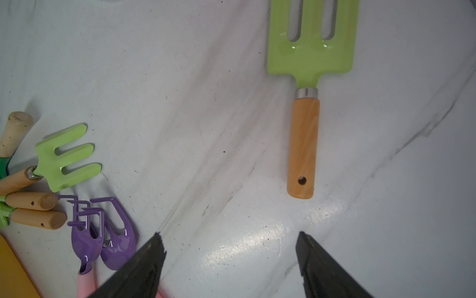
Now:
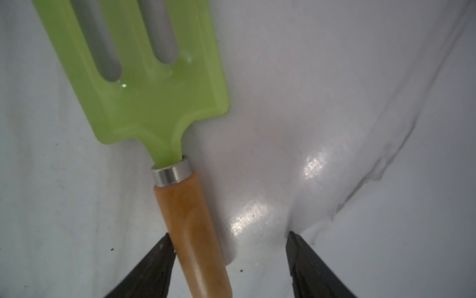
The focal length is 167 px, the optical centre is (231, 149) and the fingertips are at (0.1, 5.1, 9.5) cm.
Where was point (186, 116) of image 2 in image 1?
[324, 67]
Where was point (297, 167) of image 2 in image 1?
[377, 120]
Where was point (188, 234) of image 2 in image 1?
[311, 129]
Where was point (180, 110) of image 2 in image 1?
[323, 63]
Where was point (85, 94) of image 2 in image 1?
[273, 45]
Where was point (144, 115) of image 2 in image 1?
[301, 62]
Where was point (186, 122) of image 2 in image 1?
[323, 70]
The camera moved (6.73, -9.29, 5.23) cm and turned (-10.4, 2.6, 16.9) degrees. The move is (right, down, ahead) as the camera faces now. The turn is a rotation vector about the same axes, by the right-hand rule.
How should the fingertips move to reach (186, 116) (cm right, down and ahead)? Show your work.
In image 1: (324, 67)
Lens distortion: small, but non-square pixels can throw off triangulation
Depth: about 7.6 cm
Right of the camera = (x - centre x) * depth / focal length = (186 - 231) * 7.6 / 167 = -2.0 cm
Down from the camera = (y - centre y) * depth / focal length = (116 - 149) * 7.6 / 167 = -1.5 cm
From the fingertips = (right, down, depth) - fingertips = (-2.0, -1.5, 7.6) - (0.1, 5.1, 9.5) = (-2.1, -6.6, -1.9) cm
Between the fingers? no
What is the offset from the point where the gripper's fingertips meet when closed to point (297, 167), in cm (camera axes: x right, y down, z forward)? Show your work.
In image 1: (377, 120)
Lens distortion: small
Without the rotation = (377, 120) rotated by (10.4, -2.6, -16.9) degrees = (355, 47)
Parallax in y = 47 - 167 = -120 px
Pixels from centre = 47 - 149 = -102 px
Depth = (focal length * move down - pixels from centre * move ahead) / parallax = (167 * (-9.29) - (-102) * 5.23) / (-120) = (-1551.43 - (-533.46)) / (-120) = -1017.97 / (-120) = 8.5 cm
Right of the camera = (x - centre x) * depth / focal length = (297 - 231) * 8.5 / 167 = 3.4 cm
Down from the camera = (y - centre y) * depth / focal length = (167 - 149) * 8.5 / 167 = 0.9 cm
From the fingertips = (right, down, depth) - fingertips = (3.4, 0.9, 8.5) - (0.1, 5.1, 9.5) = (3.3, -4.2, -1.0) cm
Between the fingers? no
